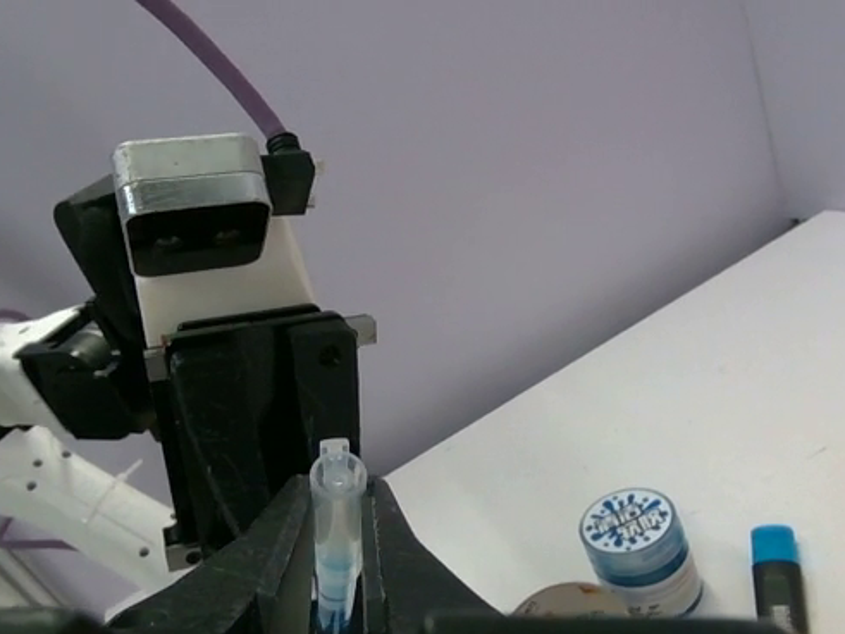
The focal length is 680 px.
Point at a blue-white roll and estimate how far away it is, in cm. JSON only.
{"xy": [634, 538], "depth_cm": 42.5}
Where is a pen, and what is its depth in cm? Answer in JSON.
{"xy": [775, 560], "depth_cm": 42.1}
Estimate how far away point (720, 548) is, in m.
0.466
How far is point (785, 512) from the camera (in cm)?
46.4
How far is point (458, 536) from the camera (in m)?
0.613
